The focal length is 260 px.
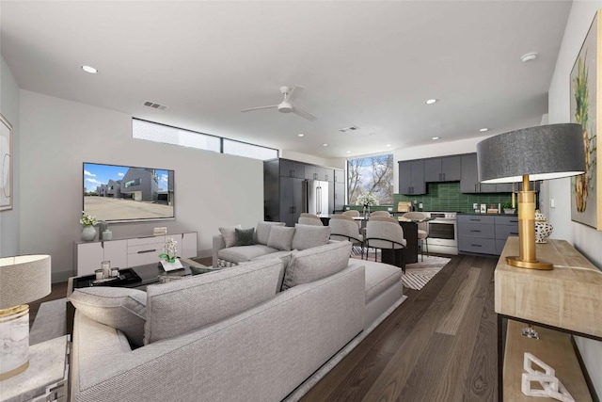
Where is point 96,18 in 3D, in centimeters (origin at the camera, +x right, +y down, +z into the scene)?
(-169, -150, 215)

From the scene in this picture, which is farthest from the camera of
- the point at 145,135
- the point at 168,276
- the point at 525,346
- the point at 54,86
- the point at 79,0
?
the point at 145,135

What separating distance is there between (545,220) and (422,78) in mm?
2077

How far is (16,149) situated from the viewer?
3322 millimetres

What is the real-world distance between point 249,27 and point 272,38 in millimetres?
231

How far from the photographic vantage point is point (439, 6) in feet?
6.68

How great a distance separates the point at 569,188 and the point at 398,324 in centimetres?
179

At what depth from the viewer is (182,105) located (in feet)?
13.3

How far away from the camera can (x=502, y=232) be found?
526 centimetres

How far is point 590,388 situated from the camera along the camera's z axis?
4.05 feet

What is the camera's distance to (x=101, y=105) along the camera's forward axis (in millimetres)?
4090

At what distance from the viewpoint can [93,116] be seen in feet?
13.5

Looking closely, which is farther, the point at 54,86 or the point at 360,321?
the point at 54,86

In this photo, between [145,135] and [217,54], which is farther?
[145,135]

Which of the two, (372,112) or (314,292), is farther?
(372,112)

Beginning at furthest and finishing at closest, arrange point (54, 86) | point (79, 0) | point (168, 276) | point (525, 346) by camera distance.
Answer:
point (54, 86), point (168, 276), point (79, 0), point (525, 346)

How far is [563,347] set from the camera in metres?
1.54

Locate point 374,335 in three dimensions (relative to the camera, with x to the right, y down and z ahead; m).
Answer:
(0.64, 1.17, 2.27)

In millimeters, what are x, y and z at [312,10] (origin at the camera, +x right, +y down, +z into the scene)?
(94, -1519, 2082)

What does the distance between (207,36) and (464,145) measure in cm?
623

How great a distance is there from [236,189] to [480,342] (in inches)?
203

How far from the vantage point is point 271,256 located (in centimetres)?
358

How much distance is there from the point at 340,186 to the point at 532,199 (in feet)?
24.0
